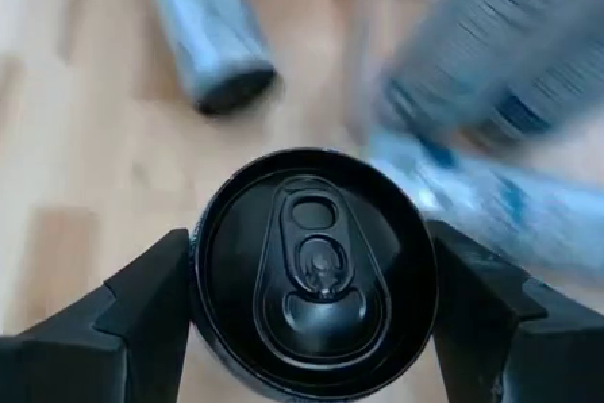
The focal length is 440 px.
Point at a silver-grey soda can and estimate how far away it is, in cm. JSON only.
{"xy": [227, 72], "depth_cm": 24.0}
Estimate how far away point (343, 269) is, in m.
0.094
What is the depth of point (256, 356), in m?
0.089
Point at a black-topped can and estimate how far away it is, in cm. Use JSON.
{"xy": [314, 260], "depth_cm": 9.4}
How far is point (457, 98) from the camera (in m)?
0.231
